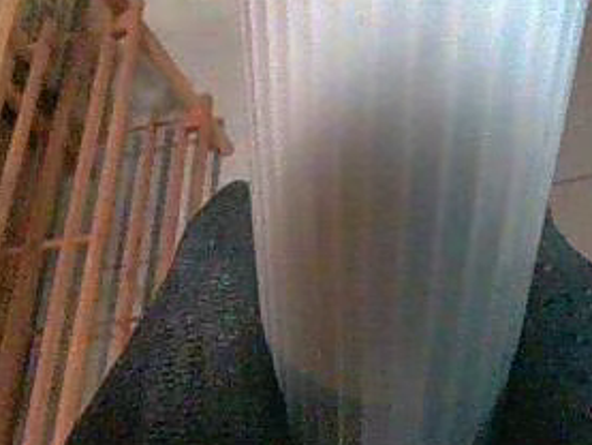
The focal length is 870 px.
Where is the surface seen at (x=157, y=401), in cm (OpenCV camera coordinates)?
(-1.0, 1.3, 6.4)

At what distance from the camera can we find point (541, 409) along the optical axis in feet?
0.21

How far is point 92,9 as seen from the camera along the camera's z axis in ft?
3.17

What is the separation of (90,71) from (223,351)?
0.87m

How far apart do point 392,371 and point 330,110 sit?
0.067 feet

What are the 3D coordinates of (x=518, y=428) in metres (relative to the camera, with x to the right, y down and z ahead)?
(0.017, 0.016, 0.069)

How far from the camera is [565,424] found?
0.06 metres

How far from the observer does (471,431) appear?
0.07 meters

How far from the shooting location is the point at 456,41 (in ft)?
0.17

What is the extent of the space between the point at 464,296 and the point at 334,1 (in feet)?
0.07

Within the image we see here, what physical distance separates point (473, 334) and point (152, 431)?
0.02 metres

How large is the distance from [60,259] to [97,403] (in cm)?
70.4

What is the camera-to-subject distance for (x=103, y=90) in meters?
0.84

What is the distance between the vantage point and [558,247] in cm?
7.7

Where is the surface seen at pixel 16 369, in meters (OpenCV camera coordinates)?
(-0.238, 0.123, 0.728)

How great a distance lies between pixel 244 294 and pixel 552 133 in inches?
1.16

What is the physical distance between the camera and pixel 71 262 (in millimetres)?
740

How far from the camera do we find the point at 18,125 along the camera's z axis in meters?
0.84
